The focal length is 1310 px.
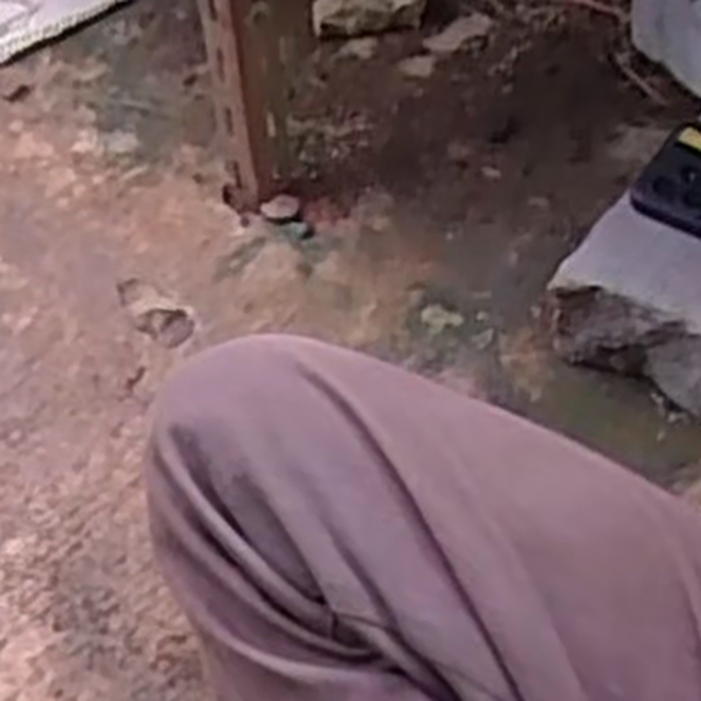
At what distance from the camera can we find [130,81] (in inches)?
44.33

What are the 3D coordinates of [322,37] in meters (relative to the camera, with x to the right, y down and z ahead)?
(-0.025, -0.272, 1.141)

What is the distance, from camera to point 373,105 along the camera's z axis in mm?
1074

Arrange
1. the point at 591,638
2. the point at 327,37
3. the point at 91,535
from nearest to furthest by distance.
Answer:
the point at 591,638
the point at 91,535
the point at 327,37

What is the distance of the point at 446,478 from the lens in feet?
1.728

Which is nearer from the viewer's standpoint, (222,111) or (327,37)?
(222,111)

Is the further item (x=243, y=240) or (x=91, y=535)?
(x=243, y=240)

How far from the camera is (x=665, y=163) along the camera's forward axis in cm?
83.9

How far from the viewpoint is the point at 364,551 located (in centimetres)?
51.5

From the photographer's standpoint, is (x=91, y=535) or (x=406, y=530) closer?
(x=406, y=530)

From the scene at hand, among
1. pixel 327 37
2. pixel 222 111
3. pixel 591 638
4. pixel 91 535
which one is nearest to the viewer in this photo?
pixel 591 638

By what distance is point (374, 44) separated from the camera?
3.693 feet

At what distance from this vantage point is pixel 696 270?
794 millimetres

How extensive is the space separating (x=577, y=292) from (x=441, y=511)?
32.8 cm

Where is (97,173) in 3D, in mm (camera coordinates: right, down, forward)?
(-205, -142, 1057)

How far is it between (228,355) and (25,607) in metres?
0.328

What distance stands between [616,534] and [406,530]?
0.085 metres

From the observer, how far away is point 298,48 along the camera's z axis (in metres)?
1.131

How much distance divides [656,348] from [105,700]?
39.7 cm

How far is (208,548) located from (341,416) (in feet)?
0.252

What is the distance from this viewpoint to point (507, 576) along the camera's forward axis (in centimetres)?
51.3

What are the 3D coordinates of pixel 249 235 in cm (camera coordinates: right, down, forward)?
(-7.7, -8.8, 99.7)

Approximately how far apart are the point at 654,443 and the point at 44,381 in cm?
42.0
